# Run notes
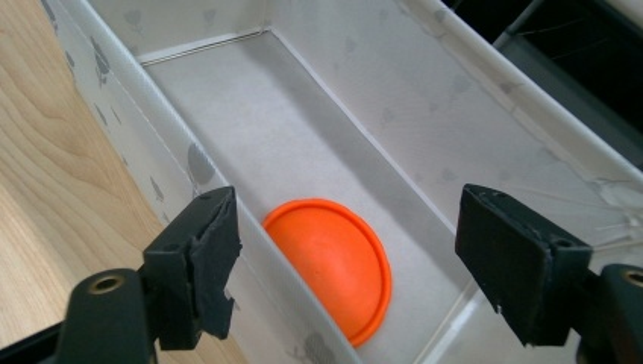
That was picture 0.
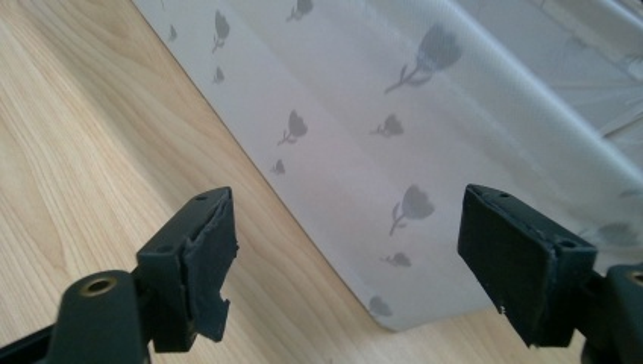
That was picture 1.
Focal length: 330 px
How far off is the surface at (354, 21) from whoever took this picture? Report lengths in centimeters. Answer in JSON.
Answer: {"value_cm": 16}
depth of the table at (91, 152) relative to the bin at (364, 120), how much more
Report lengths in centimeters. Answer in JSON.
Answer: {"value_cm": 7}
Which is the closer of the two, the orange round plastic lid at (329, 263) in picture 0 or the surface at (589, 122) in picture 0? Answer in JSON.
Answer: {"value": "orange round plastic lid at (329, 263) in picture 0"}
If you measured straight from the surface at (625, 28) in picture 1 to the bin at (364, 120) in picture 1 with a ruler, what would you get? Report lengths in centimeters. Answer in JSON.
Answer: {"value_cm": 29}
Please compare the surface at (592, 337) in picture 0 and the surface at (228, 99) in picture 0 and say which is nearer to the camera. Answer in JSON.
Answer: {"value": "surface at (592, 337) in picture 0"}
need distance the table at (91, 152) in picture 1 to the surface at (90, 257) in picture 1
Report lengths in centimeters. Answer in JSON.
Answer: {"value_cm": 8}
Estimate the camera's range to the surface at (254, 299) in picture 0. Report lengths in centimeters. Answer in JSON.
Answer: {"value_cm": 17}
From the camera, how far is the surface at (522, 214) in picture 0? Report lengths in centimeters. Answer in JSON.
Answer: {"value_cm": 8}
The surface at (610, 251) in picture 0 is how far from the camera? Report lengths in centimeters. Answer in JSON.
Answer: {"value_cm": 28}
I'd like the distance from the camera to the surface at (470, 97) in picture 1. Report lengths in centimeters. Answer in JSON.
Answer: {"value_cm": 14}
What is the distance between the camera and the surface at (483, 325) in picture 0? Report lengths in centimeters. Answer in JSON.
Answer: {"value_cm": 34}
